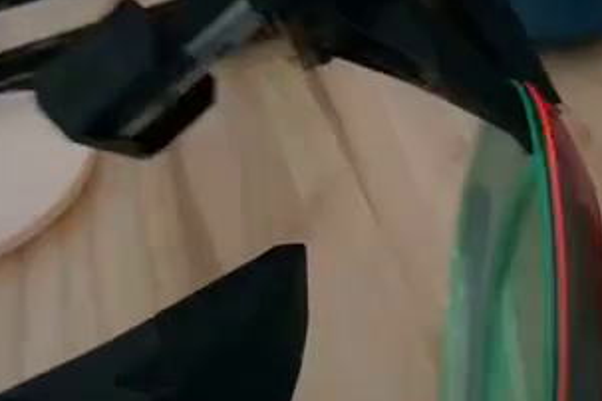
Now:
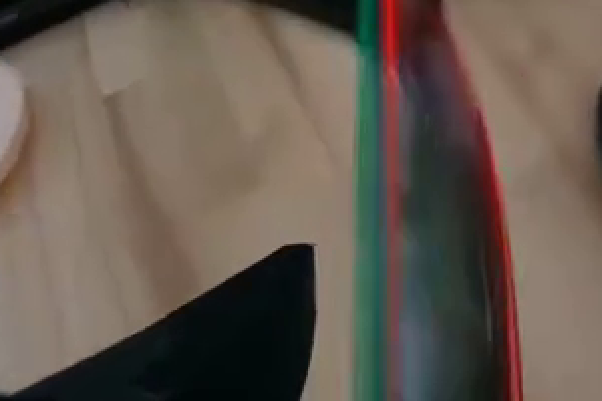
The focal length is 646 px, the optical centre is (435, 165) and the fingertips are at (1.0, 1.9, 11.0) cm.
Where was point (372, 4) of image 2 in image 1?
[534, 118]
